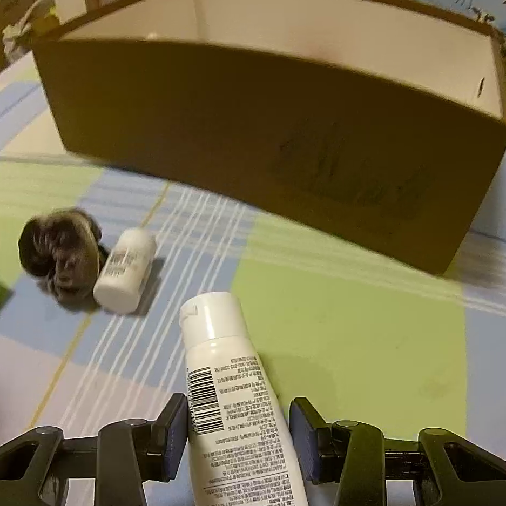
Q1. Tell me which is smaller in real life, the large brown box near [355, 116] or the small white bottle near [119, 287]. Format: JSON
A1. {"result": "small white bottle"}

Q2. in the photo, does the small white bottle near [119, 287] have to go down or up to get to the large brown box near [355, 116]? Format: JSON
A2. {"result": "up"}

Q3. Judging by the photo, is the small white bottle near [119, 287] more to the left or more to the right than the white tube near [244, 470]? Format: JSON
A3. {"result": "left"}

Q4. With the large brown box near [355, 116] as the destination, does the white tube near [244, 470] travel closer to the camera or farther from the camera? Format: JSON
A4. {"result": "farther"}

